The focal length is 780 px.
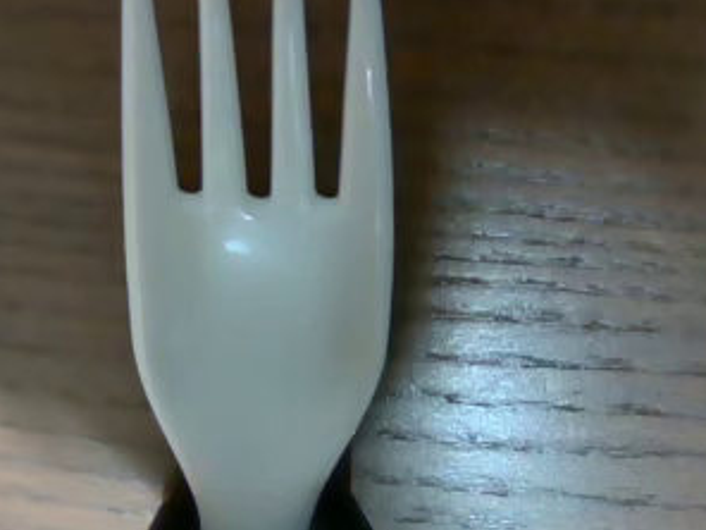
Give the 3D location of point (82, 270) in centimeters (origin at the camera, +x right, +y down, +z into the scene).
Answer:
(-2.9, 0.1, 8.0)

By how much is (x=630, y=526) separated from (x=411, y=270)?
4.6 centimetres

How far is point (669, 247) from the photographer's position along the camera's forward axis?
80 mm

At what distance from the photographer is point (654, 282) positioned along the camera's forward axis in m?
0.082

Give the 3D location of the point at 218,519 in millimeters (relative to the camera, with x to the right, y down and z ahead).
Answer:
(-16, 31, 93)

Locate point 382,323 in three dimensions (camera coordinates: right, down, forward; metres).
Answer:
(0.003, 0.006, 0.081)

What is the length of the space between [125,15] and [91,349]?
0.038 metres

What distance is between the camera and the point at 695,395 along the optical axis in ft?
0.291

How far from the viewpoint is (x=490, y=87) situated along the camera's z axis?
7.1cm

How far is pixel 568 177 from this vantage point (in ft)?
0.249

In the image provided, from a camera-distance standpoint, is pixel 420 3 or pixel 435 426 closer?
pixel 420 3

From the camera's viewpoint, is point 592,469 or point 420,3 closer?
point 420,3

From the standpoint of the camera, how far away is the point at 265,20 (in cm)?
6.8

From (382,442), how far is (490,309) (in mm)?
22

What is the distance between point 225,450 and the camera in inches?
3.49

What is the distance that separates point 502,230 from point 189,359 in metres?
0.035

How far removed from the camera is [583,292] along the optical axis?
0.270 feet

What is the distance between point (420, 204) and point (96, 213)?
0.107 ft

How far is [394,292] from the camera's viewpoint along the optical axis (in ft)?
0.268

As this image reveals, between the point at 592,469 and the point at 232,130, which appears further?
the point at 592,469
